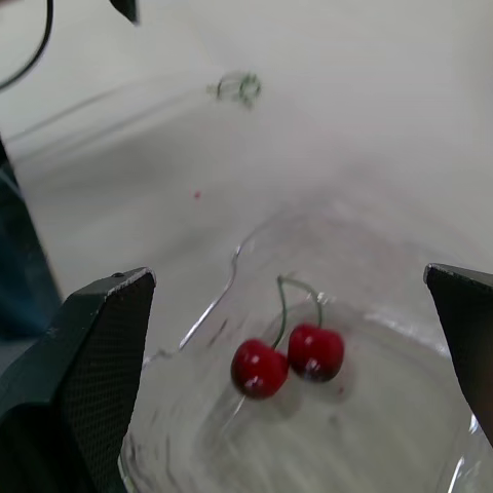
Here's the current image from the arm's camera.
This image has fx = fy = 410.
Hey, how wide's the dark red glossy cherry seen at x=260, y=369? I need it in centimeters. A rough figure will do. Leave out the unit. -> 3
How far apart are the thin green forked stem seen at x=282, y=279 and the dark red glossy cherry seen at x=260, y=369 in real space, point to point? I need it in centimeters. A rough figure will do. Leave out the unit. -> 7
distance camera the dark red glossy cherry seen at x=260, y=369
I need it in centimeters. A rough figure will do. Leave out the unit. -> 21
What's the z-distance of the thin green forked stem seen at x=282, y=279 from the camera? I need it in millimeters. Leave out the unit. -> 264
